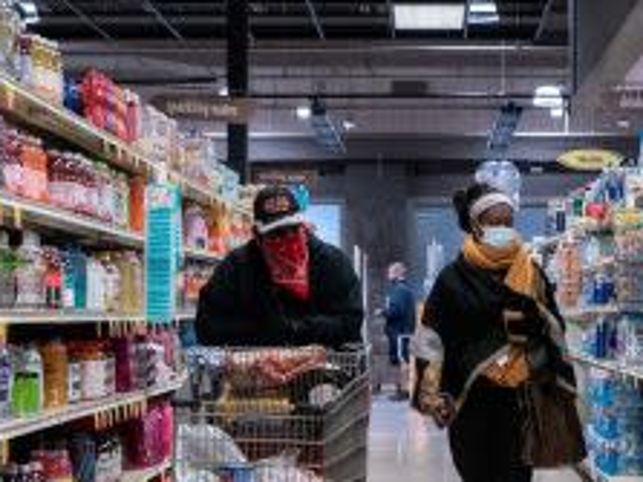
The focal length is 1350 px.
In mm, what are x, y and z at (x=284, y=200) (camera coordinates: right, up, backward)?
(-146, 159, -5393)

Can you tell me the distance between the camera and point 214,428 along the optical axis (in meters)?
4.67

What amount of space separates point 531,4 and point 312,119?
13.6ft

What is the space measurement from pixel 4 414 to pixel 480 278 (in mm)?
2248

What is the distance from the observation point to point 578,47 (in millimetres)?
14450

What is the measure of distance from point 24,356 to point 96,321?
104cm

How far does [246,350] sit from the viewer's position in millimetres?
4760

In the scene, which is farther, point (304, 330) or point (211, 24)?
point (211, 24)

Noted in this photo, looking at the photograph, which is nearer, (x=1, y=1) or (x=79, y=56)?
(x=1, y=1)

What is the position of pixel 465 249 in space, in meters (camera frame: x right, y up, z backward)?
(0.63, -0.04, -5.89)

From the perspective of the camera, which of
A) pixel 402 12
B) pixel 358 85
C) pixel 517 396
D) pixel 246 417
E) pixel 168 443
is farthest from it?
pixel 358 85

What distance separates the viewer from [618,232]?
8880 millimetres

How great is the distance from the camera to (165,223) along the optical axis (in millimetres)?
6772

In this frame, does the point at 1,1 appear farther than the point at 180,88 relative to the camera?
No

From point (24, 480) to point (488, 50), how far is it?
1490 centimetres

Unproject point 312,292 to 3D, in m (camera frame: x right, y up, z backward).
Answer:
(-0.03, -0.21, -5.52)

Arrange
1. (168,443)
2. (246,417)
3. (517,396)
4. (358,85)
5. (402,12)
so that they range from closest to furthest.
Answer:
(246,417) < (517,396) < (168,443) < (402,12) < (358,85)

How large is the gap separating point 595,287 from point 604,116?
339cm

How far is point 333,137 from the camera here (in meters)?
21.2

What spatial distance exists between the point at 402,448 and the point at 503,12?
6.14 metres

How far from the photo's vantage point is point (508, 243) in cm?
586

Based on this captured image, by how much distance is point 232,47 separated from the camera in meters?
13.7

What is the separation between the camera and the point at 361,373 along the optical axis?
200 inches
